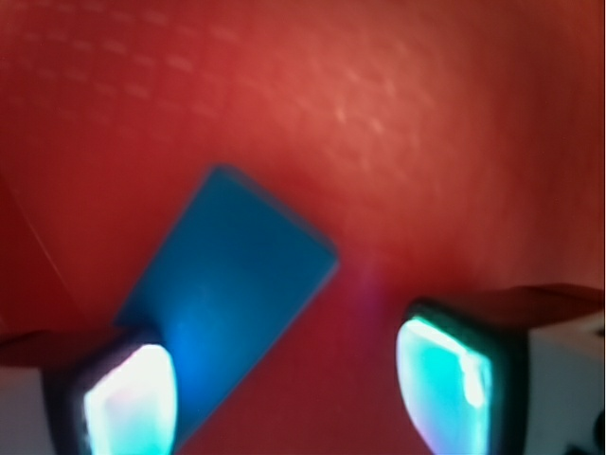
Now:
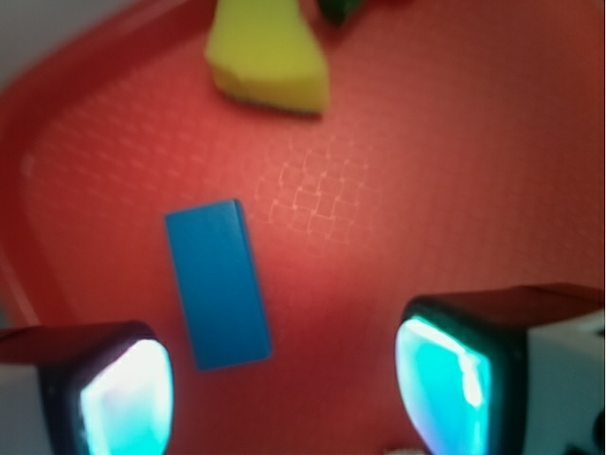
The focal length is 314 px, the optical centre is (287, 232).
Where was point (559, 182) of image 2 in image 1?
out of view
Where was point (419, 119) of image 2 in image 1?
out of view
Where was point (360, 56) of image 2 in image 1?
out of view
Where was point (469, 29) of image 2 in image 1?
out of view
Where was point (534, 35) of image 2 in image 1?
out of view
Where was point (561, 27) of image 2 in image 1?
out of view
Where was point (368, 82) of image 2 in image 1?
out of view
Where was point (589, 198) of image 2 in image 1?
out of view
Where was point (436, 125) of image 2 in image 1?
out of view
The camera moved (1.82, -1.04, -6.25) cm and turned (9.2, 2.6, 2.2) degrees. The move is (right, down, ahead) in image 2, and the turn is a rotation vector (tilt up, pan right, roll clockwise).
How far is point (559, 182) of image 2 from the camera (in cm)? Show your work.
Match in image 1: out of view, so can't triangulate
Depth ≈ 13.5 cm
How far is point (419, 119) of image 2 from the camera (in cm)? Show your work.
Match in image 1: out of view, so can't triangulate
Depth ≈ 13.2 cm
